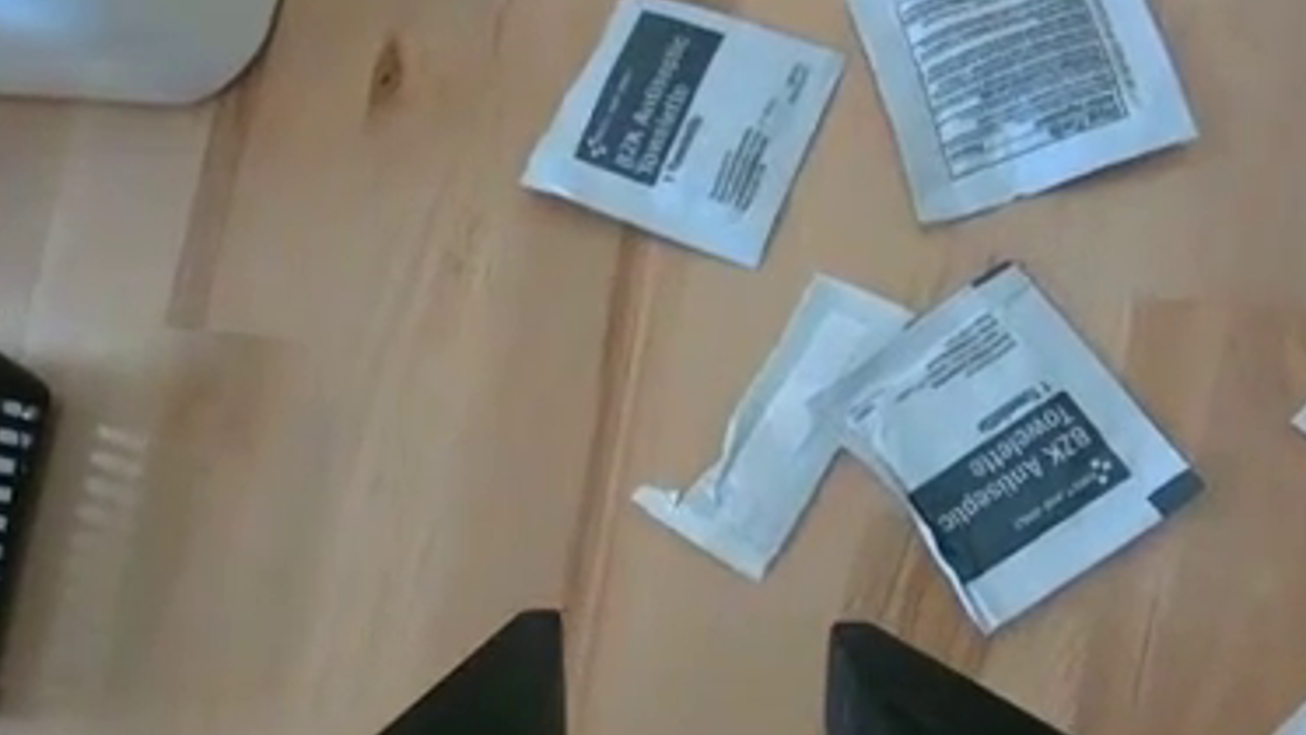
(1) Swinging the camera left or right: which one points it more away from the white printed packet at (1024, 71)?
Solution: left
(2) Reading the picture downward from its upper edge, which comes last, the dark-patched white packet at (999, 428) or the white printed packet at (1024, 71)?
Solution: the dark-patched white packet
